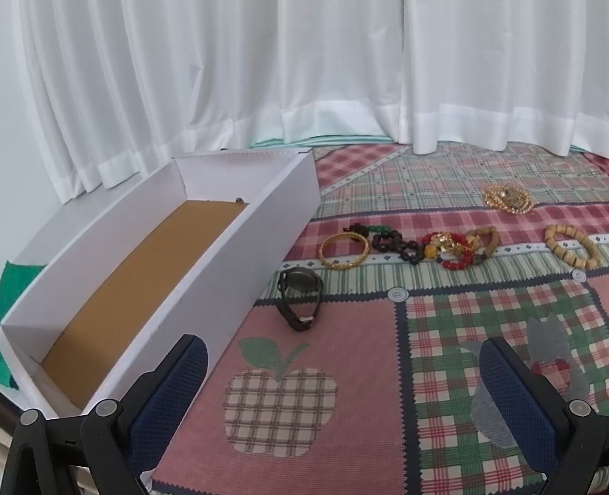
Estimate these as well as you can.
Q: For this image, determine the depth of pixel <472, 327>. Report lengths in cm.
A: ~28.8 cm
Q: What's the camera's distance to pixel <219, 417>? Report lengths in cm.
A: ~26.7 cm
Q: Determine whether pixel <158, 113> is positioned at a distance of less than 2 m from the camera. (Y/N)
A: Y
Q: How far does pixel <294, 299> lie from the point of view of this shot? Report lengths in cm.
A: ~37.0 cm
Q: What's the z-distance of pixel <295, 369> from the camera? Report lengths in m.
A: ~0.298 m
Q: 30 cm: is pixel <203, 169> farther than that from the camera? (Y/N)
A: Y
